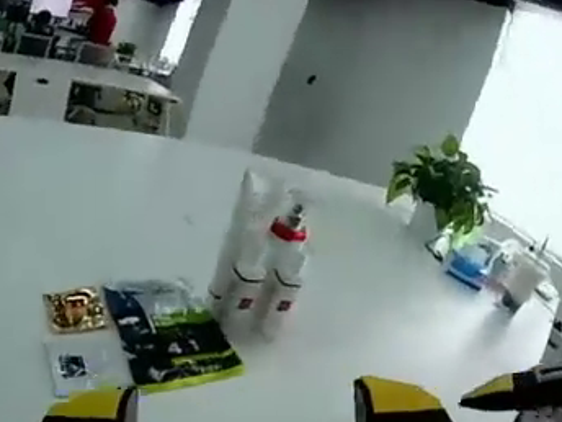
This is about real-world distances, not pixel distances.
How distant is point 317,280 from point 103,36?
3882mm

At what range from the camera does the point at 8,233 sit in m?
0.332

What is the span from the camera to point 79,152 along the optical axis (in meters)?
0.663

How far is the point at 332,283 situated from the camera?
1.885 feet

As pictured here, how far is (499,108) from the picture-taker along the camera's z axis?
208.9 cm

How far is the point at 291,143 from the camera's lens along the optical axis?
3439mm

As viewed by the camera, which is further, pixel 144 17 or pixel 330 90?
pixel 144 17

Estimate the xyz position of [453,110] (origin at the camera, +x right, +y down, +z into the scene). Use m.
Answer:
(1.322, -0.763, 2.318)

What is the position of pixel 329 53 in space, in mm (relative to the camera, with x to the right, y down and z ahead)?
(508, -1558, 3162)

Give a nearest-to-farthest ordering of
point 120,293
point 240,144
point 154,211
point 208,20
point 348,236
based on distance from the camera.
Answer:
point 120,293 → point 154,211 → point 348,236 → point 208,20 → point 240,144

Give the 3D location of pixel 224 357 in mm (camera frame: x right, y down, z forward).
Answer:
(-54, 146, 321)

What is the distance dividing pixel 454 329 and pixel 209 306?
1.617 ft

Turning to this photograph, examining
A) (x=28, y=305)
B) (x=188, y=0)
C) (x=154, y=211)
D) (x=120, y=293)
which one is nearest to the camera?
(x=28, y=305)

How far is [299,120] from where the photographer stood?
338.3 centimetres

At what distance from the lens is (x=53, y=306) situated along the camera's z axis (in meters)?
0.275

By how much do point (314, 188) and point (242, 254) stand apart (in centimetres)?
83.6

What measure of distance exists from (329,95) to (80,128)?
2662mm

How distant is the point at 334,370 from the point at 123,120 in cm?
401.3

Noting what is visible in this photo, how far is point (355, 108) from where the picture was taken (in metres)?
2.934

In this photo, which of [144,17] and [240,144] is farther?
[144,17]

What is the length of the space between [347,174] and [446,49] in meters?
1.396

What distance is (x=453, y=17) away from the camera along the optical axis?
7.457 feet

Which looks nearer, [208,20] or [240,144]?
[208,20]
